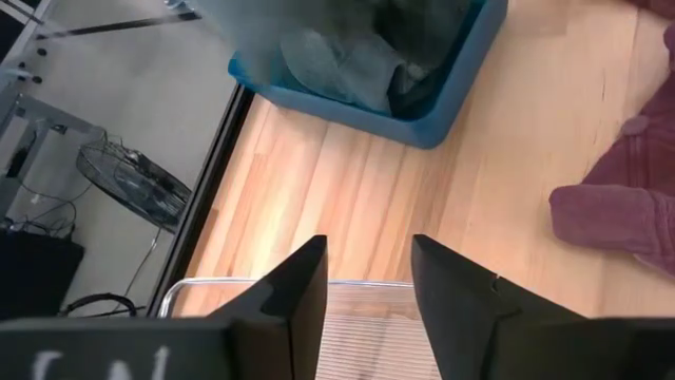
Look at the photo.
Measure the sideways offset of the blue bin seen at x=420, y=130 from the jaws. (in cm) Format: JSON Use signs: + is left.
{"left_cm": -5.4}
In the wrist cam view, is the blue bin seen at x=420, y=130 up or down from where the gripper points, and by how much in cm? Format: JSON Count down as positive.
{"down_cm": -0.9}
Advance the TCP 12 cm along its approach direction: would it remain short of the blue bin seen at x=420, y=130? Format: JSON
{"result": true}
